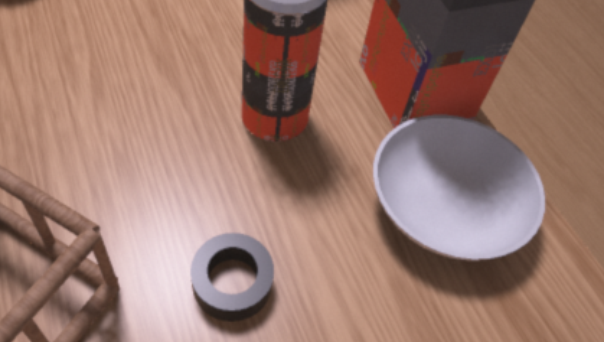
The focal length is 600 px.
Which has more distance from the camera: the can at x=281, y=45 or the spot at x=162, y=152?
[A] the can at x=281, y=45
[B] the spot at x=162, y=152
[B]
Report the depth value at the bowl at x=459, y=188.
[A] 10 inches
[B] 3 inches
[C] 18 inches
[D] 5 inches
[C]
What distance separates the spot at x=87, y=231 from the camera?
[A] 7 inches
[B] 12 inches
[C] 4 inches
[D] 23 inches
[B]
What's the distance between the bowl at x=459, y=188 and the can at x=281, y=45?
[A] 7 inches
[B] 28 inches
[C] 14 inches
[A]
